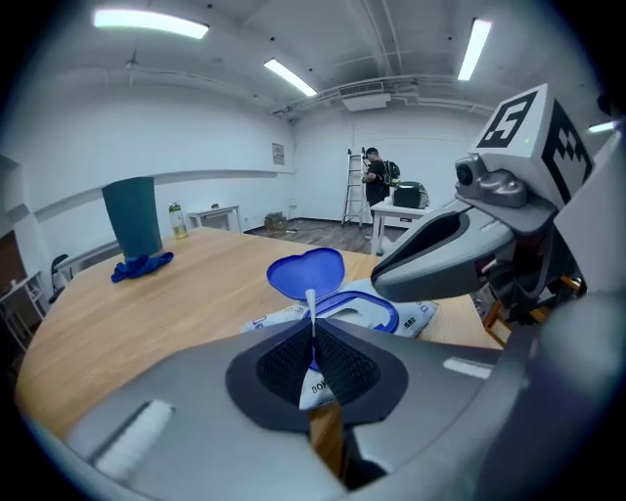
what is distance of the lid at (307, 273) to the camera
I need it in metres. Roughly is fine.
Roughly 0.2 meters.
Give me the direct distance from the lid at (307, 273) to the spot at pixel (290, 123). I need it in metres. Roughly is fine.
That's roughly 5.0 meters.
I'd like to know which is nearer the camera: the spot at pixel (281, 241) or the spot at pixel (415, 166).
The spot at pixel (281, 241), I think.
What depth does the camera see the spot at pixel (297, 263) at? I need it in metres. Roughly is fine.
0.2 meters, roughly.
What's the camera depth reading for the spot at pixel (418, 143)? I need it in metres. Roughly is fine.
Roughly 2.4 meters from the viewpoint.
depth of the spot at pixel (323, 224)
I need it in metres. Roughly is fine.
I'd say 3.9 meters.
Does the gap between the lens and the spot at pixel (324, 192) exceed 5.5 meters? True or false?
false
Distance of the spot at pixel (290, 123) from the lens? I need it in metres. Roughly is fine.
3.6 meters.
